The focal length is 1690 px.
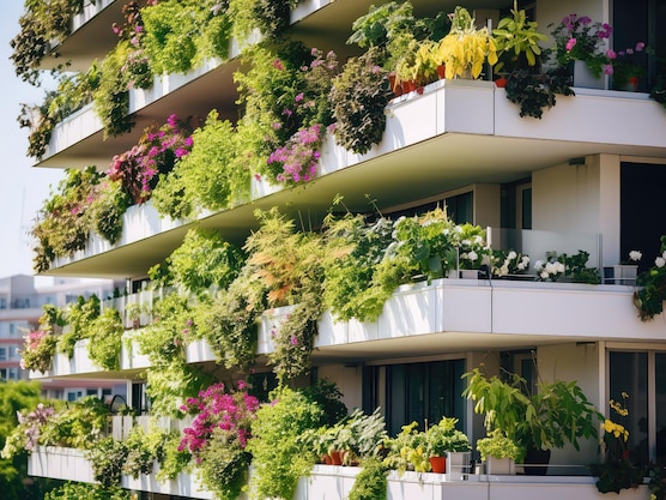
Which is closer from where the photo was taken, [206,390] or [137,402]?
[206,390]

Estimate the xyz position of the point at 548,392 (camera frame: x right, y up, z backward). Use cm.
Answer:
(321, -213, -2525)

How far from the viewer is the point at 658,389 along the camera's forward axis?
26.6 m

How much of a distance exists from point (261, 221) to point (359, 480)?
271 inches

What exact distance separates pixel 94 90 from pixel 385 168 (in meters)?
16.1

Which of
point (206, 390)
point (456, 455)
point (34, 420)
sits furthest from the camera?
point (34, 420)

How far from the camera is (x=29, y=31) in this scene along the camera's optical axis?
46430 millimetres

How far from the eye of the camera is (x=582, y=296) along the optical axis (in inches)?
998

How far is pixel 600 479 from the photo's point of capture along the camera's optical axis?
982 inches

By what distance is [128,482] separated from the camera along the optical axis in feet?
132

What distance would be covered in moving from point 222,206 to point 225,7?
395 centimetres

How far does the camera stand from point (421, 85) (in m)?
26.2

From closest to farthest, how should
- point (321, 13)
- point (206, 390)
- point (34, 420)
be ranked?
point (321, 13) < point (206, 390) < point (34, 420)

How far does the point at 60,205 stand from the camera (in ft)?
148

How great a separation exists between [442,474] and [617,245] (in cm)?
453

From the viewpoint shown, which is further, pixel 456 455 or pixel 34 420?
pixel 34 420

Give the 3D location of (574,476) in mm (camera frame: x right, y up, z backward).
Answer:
(3607, -3383, -25250)

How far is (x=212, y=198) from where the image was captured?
111 ft

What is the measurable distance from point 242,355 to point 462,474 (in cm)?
846

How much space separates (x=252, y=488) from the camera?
1218 inches

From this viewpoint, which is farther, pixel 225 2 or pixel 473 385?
pixel 225 2

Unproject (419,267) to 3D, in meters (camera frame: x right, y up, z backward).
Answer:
(1.32, -0.27, -25.68)

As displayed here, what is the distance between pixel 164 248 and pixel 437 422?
44.3 feet
